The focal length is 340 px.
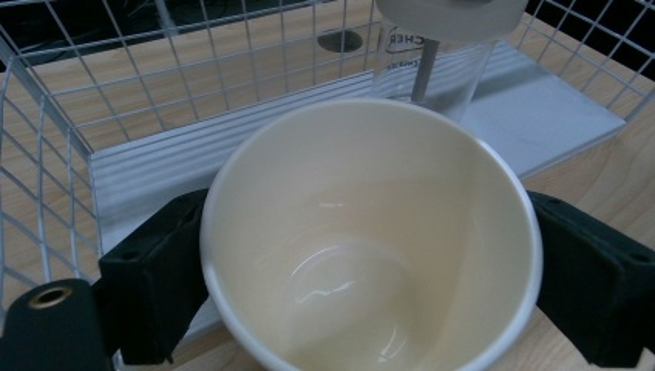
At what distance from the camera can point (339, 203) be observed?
0.407 feet

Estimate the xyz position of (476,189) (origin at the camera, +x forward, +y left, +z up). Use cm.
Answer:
(9.4, -4.2, -0.1)

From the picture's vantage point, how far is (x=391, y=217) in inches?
4.91

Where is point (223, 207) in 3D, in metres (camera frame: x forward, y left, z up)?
(0.084, 0.026, -0.006)

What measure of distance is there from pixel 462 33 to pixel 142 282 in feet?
0.59

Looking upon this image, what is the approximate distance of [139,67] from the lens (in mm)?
322

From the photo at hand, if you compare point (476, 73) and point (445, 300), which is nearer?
point (445, 300)

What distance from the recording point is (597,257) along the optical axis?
0.07 metres

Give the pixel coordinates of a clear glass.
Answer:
[433,67]

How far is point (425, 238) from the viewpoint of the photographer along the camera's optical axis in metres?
0.12

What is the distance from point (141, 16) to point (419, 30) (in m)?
1.64

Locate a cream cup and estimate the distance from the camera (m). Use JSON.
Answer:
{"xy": [371, 248], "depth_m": 0.133}

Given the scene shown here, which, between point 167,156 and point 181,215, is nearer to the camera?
point 181,215

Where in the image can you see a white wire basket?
(93, 115)

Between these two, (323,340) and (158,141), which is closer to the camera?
(323,340)

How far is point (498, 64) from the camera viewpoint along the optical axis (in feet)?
1.06

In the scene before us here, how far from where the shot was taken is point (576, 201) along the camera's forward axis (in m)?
0.24

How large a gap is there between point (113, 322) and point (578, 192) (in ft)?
0.97

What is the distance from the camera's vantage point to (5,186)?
9.18 inches

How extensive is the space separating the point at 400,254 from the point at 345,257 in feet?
0.07
